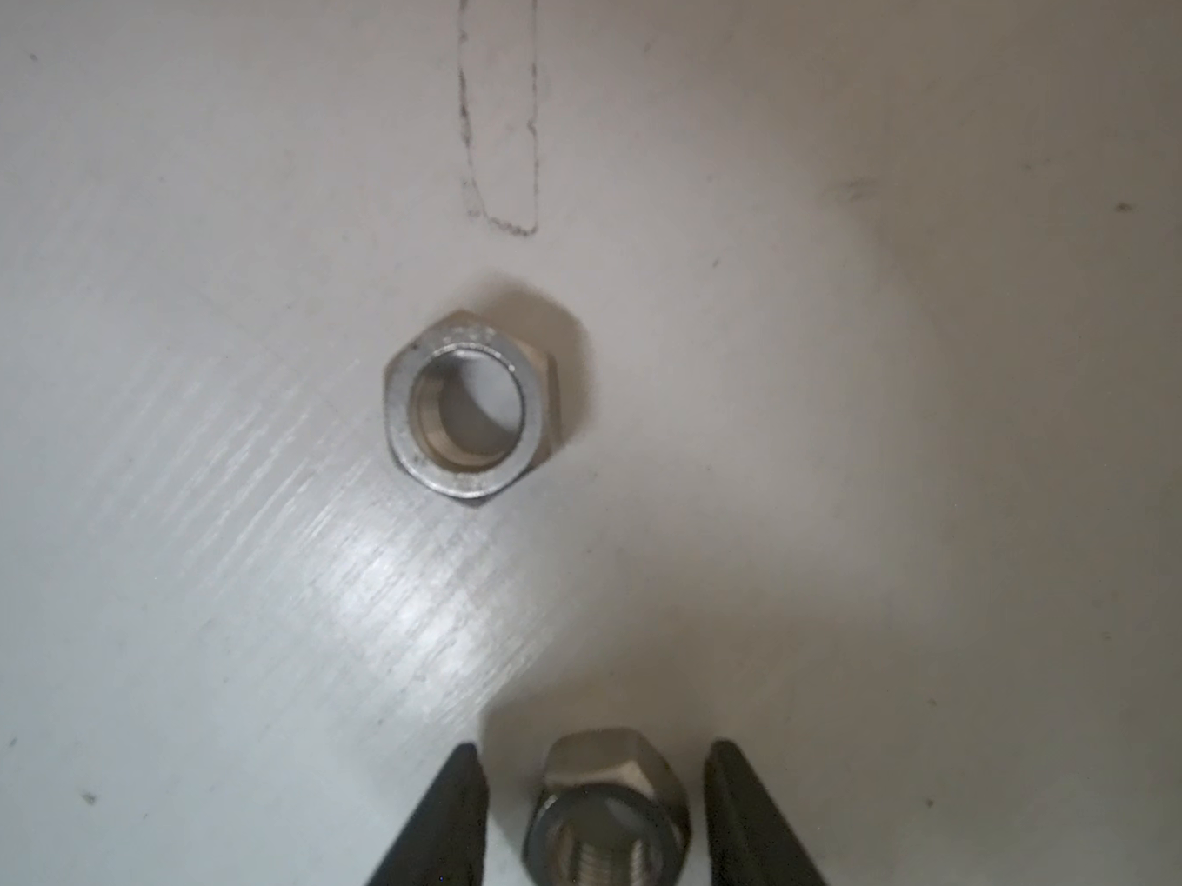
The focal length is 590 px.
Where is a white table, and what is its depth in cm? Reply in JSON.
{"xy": [103, 476], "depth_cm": 9.6}
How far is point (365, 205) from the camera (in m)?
0.090
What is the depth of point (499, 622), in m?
0.097
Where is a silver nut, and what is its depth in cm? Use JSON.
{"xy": [603, 829], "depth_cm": 9.5}
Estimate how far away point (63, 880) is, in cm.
10.3
